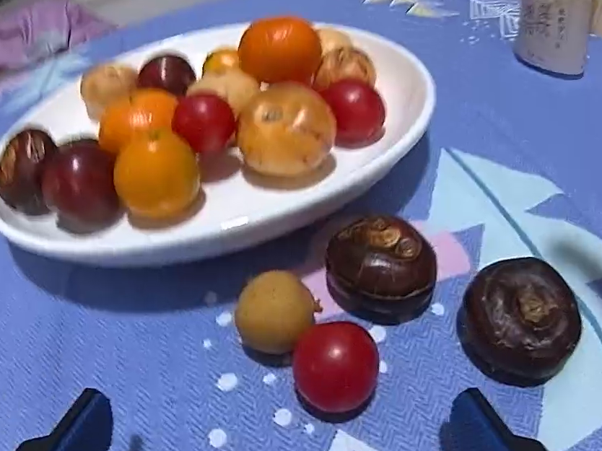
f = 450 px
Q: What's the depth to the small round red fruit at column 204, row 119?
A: About 186 millimeters
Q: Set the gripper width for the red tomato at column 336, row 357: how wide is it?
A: About 25 millimeters
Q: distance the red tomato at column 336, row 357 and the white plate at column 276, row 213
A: About 50 millimeters
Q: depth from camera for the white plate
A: About 143 millimeters
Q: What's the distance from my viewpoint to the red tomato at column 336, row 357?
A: About 123 millimeters
